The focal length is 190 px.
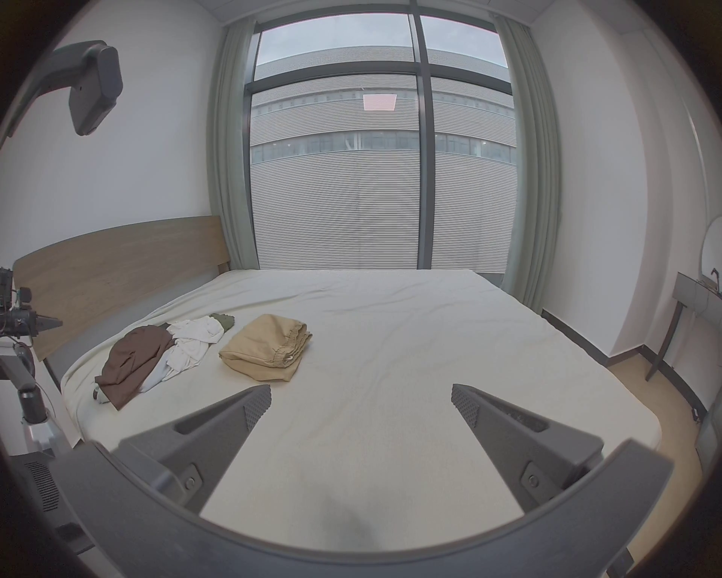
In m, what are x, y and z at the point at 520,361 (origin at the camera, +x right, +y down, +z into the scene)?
(0.456, 0.202, 0.439)

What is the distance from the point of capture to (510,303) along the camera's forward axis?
0.79 m

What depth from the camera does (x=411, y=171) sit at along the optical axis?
1292 millimetres

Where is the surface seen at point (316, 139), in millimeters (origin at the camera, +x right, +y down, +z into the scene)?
(-337, -1141, 1238)

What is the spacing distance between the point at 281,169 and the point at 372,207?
0.79 m

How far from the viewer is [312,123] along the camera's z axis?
1.19 meters

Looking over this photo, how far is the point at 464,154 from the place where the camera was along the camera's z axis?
1.13 m

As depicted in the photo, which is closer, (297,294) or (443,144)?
(297,294)

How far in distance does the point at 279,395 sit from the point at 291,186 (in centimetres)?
147.1

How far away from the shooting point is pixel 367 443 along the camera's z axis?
29.2 centimetres

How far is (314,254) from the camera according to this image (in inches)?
60.06

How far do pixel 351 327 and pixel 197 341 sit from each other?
1.728 feet

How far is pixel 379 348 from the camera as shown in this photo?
1.817ft

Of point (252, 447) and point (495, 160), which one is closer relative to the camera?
point (252, 447)

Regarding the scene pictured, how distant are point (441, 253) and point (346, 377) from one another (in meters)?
1.24

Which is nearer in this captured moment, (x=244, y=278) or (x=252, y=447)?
(x=252, y=447)

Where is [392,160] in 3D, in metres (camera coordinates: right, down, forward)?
(0.234, -0.954, 1.272)

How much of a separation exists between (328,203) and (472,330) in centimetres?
128.3

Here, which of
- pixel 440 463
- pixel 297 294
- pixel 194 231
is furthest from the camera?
pixel 194 231

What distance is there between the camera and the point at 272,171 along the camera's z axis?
132.6 cm

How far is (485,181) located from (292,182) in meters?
1.46

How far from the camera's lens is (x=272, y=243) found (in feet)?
4.95

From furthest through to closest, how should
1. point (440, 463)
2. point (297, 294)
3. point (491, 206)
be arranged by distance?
point (491, 206), point (297, 294), point (440, 463)
